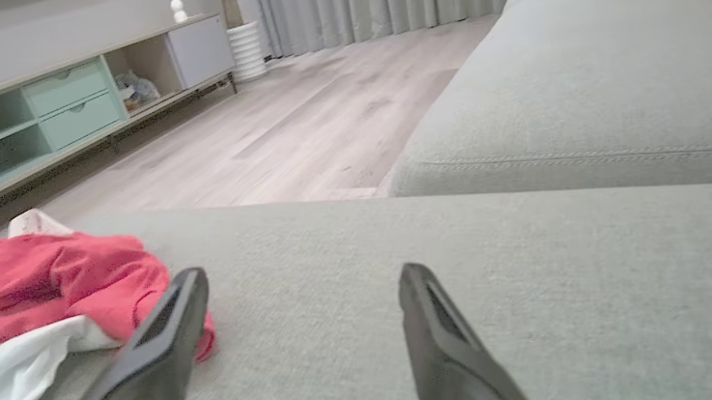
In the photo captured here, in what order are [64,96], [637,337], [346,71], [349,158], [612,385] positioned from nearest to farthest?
[612,385] < [637,337] < [349,158] < [64,96] < [346,71]

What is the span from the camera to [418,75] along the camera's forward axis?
7.758 feet

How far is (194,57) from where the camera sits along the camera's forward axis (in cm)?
271.9

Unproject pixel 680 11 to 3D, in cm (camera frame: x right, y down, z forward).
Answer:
(47.9, -27.9, 78.2)

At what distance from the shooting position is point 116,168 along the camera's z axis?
84.79 inches

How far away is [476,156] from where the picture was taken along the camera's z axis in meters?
0.55

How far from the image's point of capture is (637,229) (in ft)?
0.96

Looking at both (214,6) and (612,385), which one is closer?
(612,385)

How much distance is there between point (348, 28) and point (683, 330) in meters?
3.79

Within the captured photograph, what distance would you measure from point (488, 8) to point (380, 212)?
3.37 m

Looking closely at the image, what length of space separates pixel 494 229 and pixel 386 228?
0.07 meters

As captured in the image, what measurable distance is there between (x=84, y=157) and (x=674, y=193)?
2.74 metres

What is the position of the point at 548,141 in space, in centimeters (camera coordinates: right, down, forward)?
(19.6, -5.9, 52.4)

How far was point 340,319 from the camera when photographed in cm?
25.8

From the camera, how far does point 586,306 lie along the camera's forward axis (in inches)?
9.17

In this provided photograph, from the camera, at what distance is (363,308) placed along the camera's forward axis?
26.4 centimetres

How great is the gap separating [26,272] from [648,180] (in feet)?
1.72

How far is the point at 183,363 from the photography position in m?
0.08

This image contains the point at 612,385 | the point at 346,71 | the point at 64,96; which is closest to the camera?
the point at 612,385

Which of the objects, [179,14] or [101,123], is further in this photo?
[179,14]

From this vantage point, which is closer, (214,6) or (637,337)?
(637,337)

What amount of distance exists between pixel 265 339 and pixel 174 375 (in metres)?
0.18

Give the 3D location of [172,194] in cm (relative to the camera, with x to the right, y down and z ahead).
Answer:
(-65.9, -2.1, 165.7)
